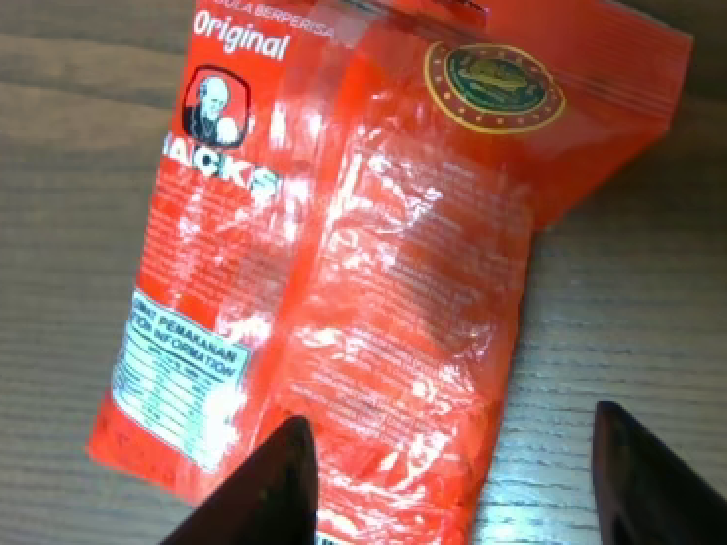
The gap between the jaw tips and the red snack bag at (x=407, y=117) is about 64 millimetres.
